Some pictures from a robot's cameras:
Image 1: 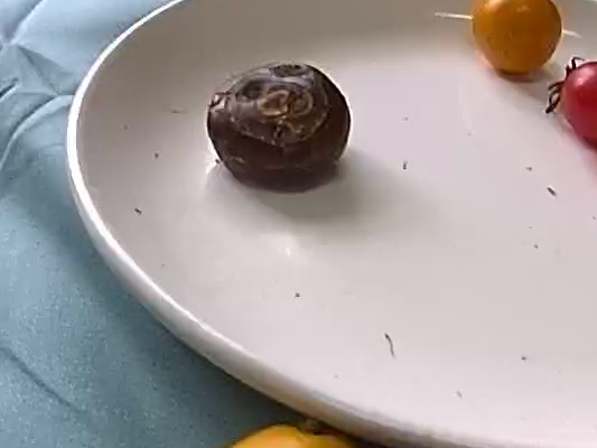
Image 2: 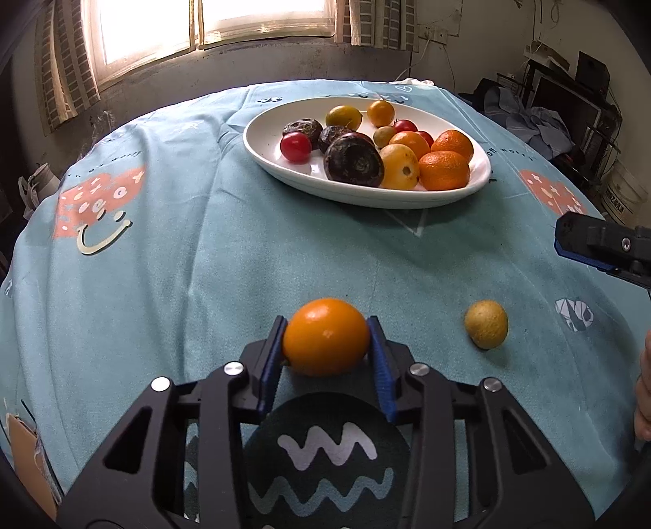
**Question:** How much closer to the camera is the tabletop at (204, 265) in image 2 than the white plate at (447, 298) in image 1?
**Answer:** 2.5 cm

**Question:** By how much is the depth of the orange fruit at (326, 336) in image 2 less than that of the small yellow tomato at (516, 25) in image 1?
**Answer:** 14.9 cm

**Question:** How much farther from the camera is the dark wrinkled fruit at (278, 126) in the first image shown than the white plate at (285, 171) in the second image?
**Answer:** 3.2 cm

